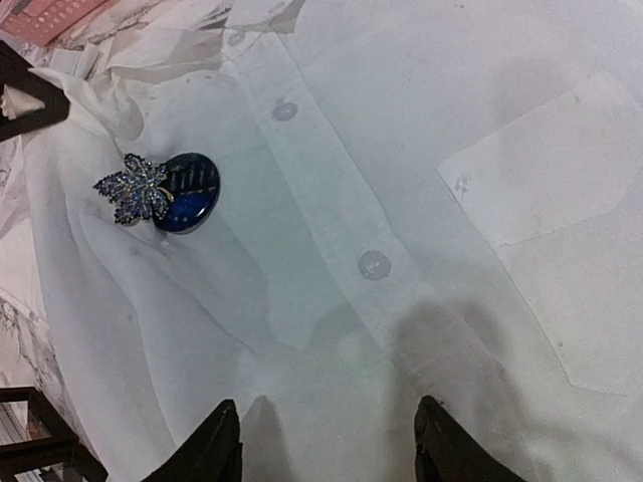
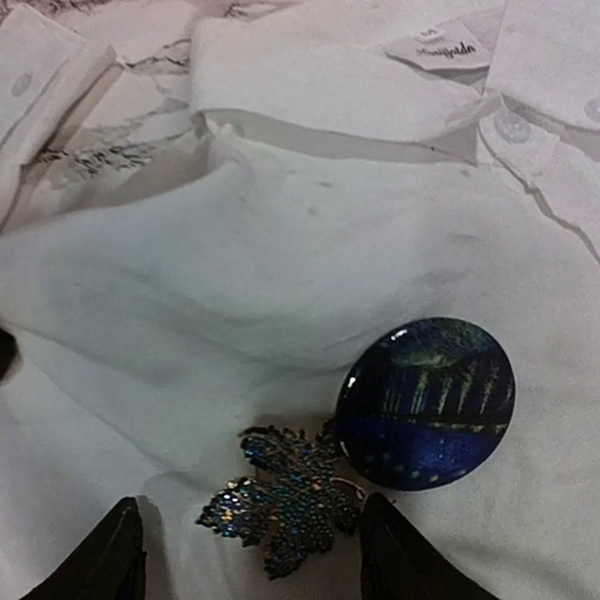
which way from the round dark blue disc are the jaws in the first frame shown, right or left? right
